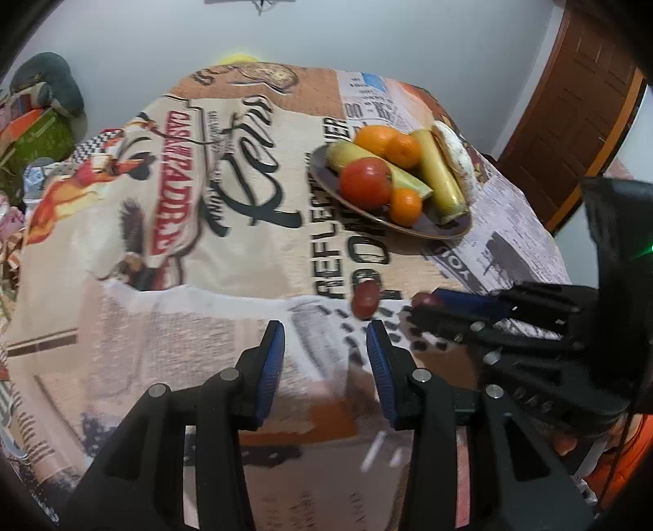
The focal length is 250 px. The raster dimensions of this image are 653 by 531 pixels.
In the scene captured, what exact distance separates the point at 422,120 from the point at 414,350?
1.433ft

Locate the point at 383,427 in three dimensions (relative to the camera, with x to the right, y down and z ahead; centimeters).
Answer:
(3.3, 9.6, 12.2)

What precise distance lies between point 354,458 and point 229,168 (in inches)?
10.14

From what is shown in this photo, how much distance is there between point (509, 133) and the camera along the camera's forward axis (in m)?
1.524

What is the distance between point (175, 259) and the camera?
166mm

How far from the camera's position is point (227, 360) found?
0.131 meters

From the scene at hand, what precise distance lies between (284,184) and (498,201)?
0.324 m

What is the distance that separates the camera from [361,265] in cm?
20.2

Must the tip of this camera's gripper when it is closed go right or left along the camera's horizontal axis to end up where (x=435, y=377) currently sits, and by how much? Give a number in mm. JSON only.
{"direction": "right", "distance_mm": 35}

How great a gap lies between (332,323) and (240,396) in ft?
0.320

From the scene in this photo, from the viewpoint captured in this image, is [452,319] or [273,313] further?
[273,313]

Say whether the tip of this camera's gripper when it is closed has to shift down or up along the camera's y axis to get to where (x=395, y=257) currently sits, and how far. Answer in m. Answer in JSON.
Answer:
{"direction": "up", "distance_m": 0.040}

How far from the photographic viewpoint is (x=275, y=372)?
94 millimetres

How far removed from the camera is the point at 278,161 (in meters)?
0.273

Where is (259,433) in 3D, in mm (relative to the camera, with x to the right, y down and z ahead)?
(-36, 90, 107)

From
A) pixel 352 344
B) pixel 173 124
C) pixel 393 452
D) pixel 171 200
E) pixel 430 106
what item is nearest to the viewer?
pixel 393 452

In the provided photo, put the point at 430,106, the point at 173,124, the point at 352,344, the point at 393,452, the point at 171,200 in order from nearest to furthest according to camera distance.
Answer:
the point at 393,452 → the point at 352,344 → the point at 171,200 → the point at 173,124 → the point at 430,106

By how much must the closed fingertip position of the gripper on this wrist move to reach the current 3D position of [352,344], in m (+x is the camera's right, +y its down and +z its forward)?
(0.016, 0.017, 0.024)

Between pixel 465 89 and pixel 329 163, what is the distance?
5.612 feet

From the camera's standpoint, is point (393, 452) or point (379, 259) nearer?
point (393, 452)

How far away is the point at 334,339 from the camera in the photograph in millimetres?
155

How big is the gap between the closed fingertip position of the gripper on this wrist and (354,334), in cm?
3.7

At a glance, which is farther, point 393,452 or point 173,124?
point 173,124

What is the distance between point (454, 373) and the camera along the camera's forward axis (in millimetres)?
153

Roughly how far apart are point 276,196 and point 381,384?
0.194 meters

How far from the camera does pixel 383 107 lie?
1.346 feet

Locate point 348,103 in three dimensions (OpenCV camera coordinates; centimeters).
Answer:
(4.0, -30.7, 41.3)
